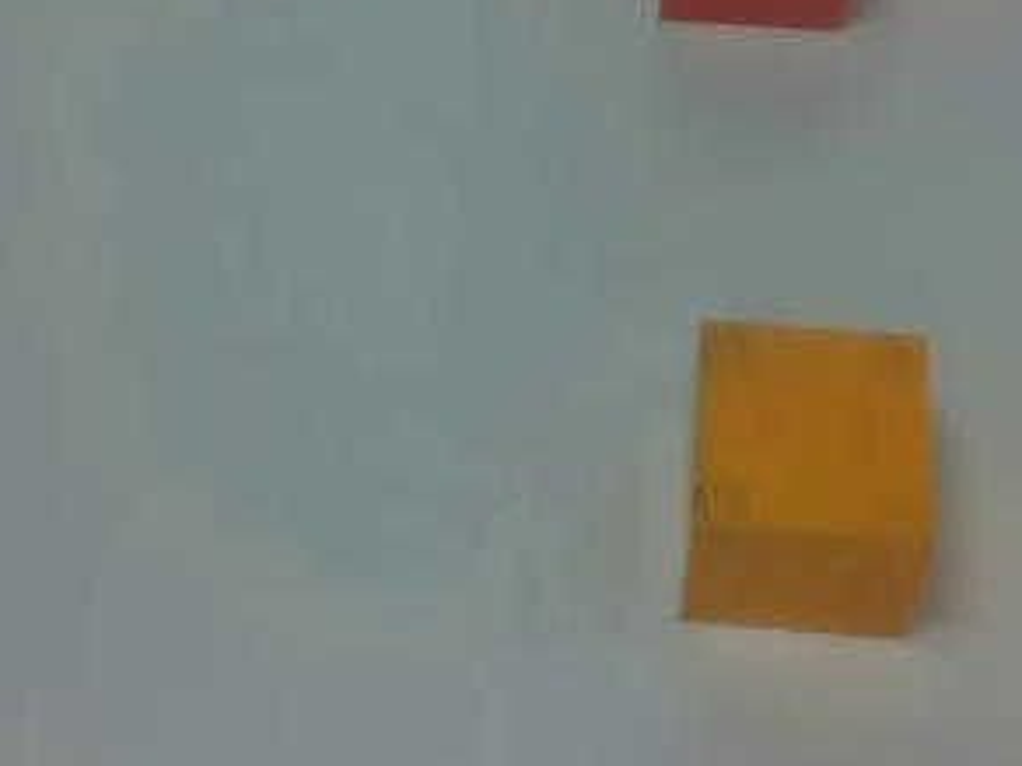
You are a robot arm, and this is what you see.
With the gripper camera view in mind, would the orange block located at (813,428) be wider than 5 cm?
1) Yes
2) No
-> 2)
select left or right: which way must the orange block located at (813,428) move to be horizontally centred in the image?
1) left
2) right
-> 1)
